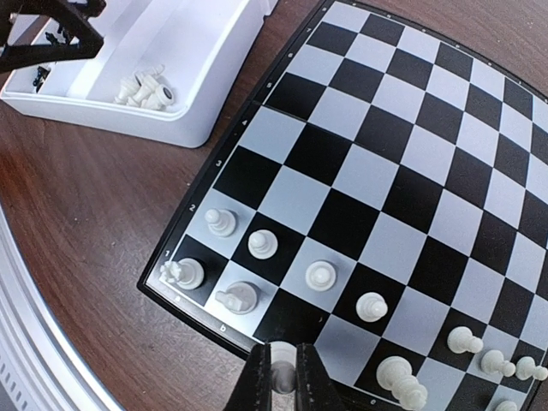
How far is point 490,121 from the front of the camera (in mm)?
166

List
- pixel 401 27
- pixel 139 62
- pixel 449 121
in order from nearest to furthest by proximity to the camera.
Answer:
pixel 449 121 → pixel 401 27 → pixel 139 62

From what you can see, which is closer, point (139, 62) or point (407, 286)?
point (407, 286)

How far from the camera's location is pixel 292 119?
0.586ft

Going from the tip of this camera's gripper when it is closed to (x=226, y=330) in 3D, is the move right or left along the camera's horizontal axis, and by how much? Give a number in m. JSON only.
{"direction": "left", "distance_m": 0.030}

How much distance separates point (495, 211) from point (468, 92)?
90mm

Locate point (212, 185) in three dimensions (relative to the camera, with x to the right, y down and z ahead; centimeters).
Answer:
(-4.0, -1.1, 17.2)

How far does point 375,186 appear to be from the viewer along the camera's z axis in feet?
0.531

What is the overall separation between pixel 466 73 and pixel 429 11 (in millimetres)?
99

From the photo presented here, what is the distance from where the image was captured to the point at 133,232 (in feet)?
0.612

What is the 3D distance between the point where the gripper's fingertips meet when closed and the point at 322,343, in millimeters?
58

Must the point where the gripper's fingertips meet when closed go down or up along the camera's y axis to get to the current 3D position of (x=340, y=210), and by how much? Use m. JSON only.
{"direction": "up", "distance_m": 0.050}

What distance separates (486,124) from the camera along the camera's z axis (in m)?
0.165

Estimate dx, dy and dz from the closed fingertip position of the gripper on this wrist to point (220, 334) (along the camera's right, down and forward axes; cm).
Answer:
(-3.4, 1.9, 5.7)

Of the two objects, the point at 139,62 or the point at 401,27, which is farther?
the point at 139,62

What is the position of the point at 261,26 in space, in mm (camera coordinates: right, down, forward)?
(-15, -155, 223)

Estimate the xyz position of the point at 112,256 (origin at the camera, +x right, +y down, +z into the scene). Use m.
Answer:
(-0.119, 0.038, 0.184)

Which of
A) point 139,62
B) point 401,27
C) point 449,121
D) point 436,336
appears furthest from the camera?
point 139,62

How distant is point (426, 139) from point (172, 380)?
8.94 inches

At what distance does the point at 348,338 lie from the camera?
141 mm

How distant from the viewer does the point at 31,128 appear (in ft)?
0.759

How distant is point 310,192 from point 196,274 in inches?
3.10

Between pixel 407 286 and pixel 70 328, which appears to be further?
pixel 70 328

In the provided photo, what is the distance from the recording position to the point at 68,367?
163 mm

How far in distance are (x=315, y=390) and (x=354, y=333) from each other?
0.285 ft

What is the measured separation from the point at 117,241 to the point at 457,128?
25.0 centimetres

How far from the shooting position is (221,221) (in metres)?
0.150
